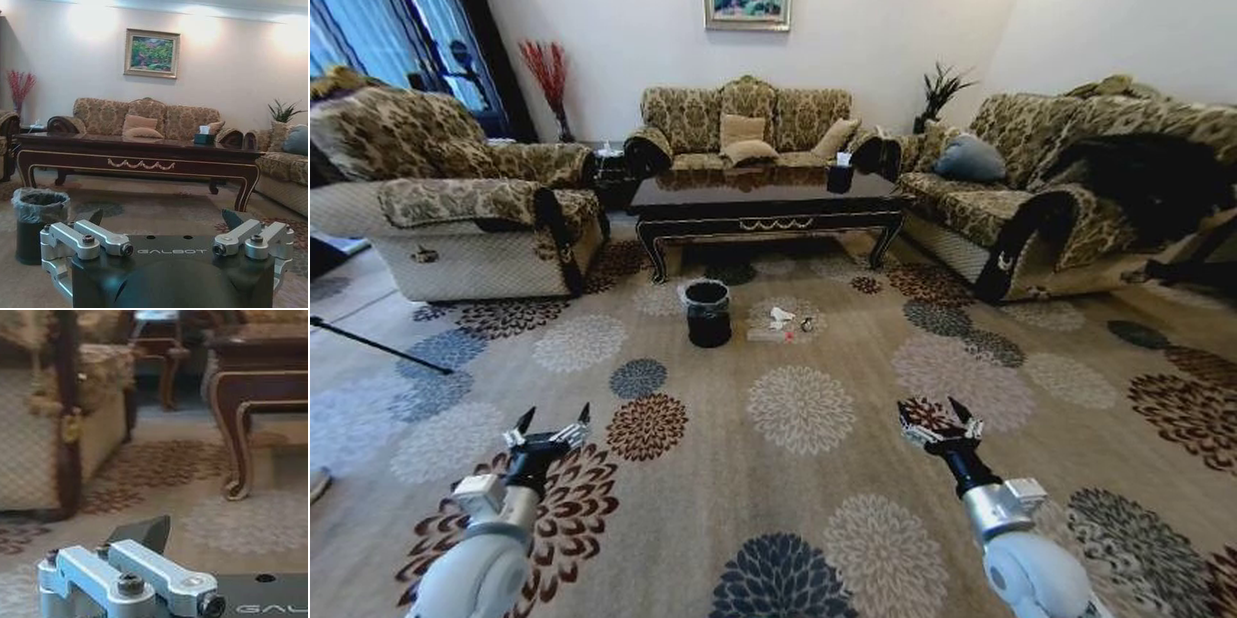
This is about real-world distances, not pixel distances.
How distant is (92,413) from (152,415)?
3.668ft

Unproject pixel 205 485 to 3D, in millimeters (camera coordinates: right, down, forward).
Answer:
(180, 73, 1891)

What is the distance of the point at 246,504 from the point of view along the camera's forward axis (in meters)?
1.696

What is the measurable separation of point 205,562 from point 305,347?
0.679 m

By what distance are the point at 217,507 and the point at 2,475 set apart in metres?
0.622

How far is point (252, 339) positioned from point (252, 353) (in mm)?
41

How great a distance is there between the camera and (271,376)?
1.587m

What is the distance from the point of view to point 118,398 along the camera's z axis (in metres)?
2.264

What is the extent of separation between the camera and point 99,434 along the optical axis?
78.78 inches

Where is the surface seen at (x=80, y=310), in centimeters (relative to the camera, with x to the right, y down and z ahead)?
(-29.4, -62.2, 223.8)

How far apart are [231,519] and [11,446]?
64.6 centimetres

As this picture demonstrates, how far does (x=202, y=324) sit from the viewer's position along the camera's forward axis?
2.750 metres

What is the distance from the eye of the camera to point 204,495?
1806 millimetres

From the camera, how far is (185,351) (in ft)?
9.408

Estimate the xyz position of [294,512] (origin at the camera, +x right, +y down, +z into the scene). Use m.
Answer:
(0.418, 0.148, 1.591)

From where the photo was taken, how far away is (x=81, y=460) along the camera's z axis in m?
1.765

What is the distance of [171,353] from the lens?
9.427ft
